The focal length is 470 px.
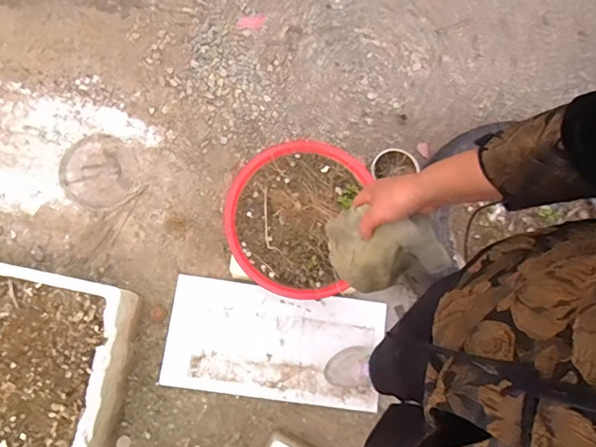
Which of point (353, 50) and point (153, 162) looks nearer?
point (153, 162)

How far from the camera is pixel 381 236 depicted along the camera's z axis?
61.5cm

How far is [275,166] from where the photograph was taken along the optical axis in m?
1.210

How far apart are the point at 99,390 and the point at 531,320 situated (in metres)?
1.039

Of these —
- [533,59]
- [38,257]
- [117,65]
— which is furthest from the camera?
[533,59]

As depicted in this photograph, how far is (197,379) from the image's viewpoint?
128.8 cm

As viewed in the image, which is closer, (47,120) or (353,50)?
(47,120)

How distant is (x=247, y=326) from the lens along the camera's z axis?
4.370ft

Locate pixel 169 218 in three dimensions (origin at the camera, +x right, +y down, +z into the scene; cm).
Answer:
(-37.5, -1.4, 138.8)

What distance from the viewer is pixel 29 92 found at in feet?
4.715

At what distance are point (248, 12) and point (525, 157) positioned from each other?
1.327 m

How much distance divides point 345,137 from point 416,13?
55.4 cm

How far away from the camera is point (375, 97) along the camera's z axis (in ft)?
5.098

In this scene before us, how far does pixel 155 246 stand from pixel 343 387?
668 mm

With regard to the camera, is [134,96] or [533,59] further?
[533,59]

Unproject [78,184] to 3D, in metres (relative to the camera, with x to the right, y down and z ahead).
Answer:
(-0.642, -0.113, 1.385)

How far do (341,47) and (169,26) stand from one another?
560 millimetres

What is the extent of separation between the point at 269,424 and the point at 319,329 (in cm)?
28.7

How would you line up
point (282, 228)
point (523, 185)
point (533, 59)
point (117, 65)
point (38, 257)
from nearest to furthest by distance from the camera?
point (523, 185) < point (282, 228) < point (38, 257) < point (117, 65) < point (533, 59)

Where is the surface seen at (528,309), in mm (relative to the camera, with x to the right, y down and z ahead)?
(142, 53, 293)

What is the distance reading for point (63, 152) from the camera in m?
1.404

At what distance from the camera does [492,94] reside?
1.652m

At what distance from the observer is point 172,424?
50.01 inches
